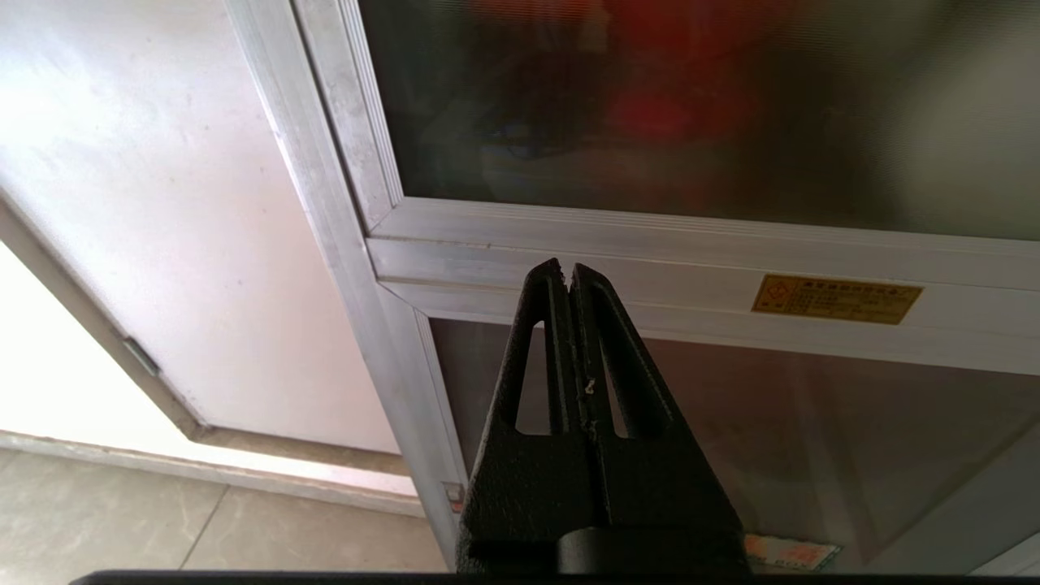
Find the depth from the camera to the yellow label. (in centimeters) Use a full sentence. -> In camera coordinates, the yellow label has a depth of 32.9 centimetres.
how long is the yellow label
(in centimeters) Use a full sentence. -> Measured end to end, the yellow label is approximately 9.1 centimetres.
